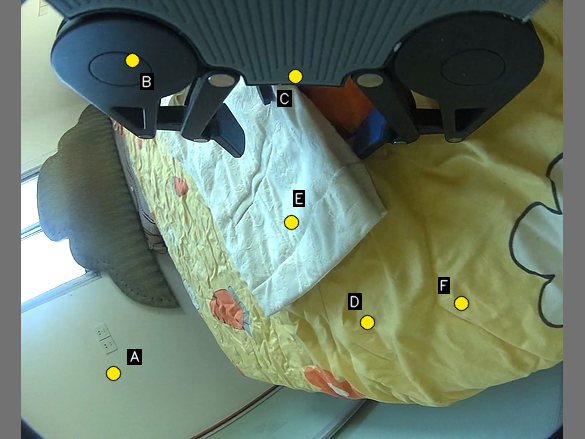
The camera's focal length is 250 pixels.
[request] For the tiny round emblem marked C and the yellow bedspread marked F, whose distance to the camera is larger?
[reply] Between the tiny round emblem marked C and the yellow bedspread marked F, the object deeper in the scene is the yellow bedspread.
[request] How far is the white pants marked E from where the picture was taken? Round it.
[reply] The white pants marked E has a depth from the camera of 0.18 meters.
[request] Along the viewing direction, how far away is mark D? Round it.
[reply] Mark D sits 0.19 meters from the camera.
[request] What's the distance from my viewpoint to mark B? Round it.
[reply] From where the picture was taken, mark B is about 0.05 meters away.
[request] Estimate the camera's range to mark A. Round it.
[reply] From the viewpoint of this photo, mark A is 0.92 meters away.
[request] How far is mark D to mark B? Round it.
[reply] The real-world distance between mark D and mark B is approximately 0.22 meters.
